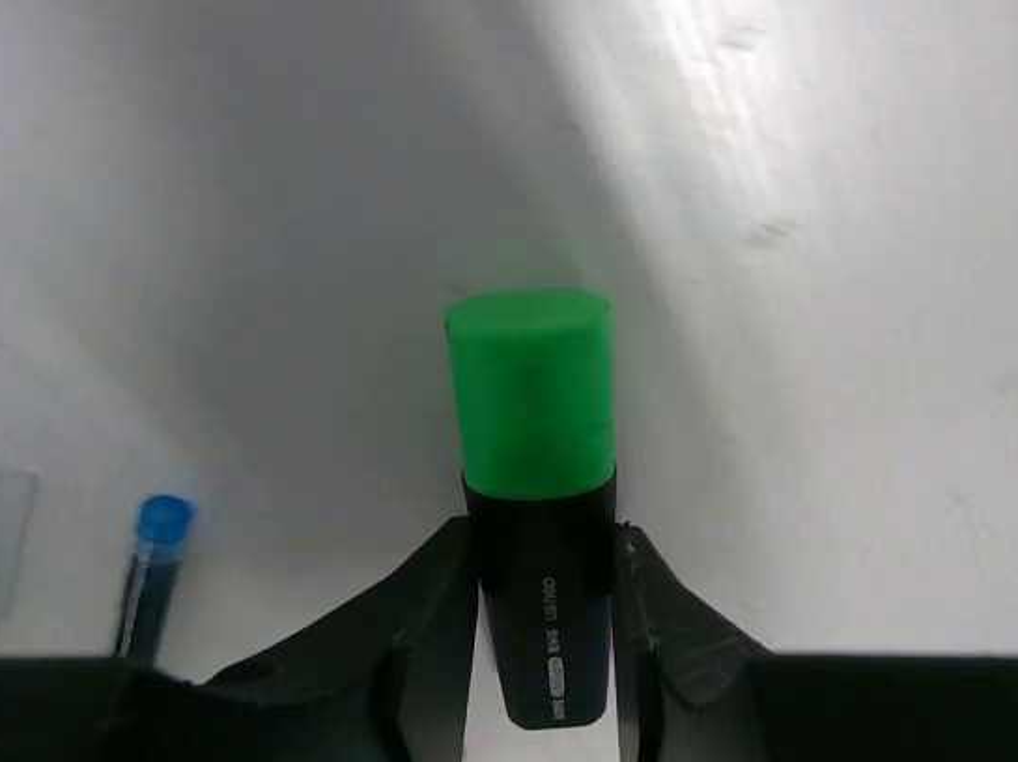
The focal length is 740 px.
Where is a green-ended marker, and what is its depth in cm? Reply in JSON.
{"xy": [531, 353], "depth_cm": 11.3}
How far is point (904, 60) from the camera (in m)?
0.111
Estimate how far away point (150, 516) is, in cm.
14.5
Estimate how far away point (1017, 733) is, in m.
0.032
